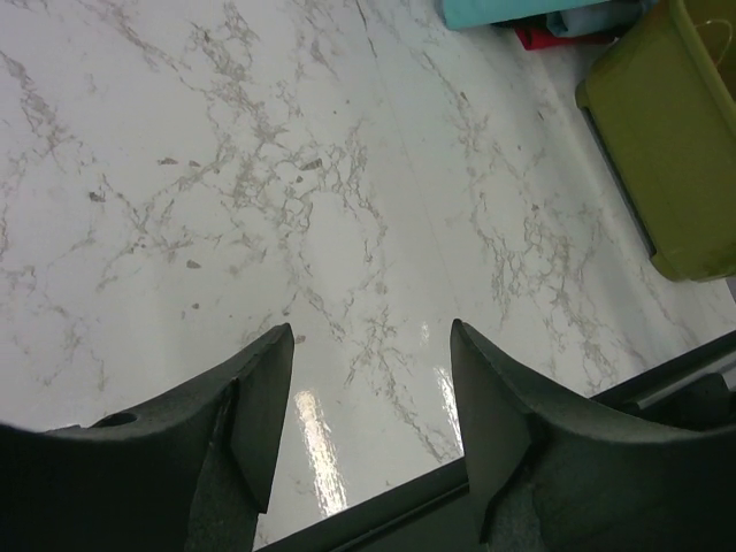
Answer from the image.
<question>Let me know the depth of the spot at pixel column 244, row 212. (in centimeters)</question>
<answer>38.7</answer>
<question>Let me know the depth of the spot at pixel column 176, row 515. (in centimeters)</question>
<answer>6.4</answer>
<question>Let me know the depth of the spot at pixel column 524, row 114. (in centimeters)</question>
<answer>59.3</answer>
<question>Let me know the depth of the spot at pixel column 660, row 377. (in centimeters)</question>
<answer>55.8</answer>
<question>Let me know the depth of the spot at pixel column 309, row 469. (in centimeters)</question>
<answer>34.9</answer>
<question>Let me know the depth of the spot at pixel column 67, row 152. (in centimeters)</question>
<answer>34.0</answer>
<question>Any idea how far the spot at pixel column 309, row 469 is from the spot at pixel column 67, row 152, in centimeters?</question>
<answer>30.7</answer>
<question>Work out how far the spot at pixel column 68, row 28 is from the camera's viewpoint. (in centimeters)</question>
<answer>36.8</answer>
